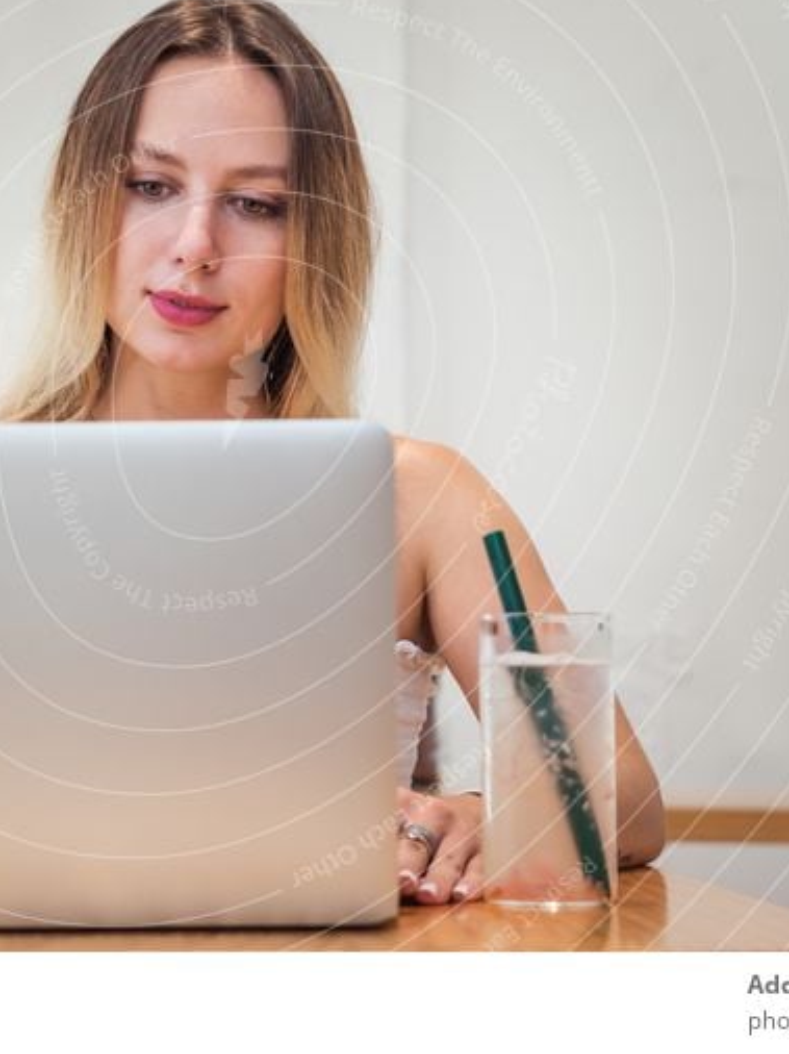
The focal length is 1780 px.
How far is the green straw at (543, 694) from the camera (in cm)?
61.5
